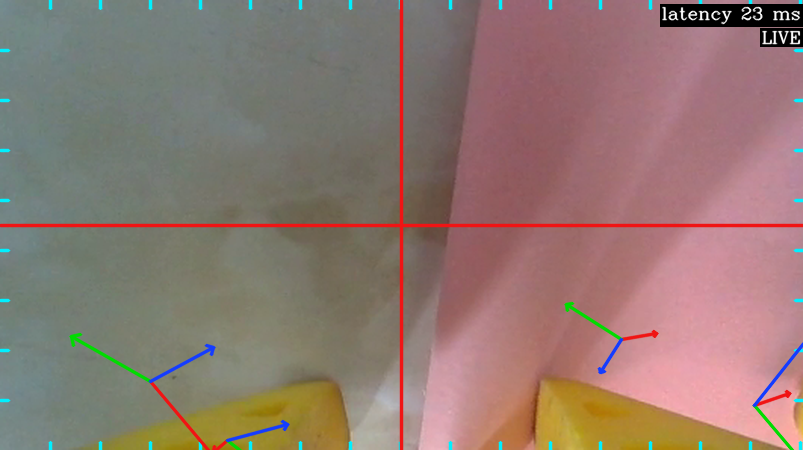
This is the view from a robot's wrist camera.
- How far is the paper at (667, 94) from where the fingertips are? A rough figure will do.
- Something like 60 mm.
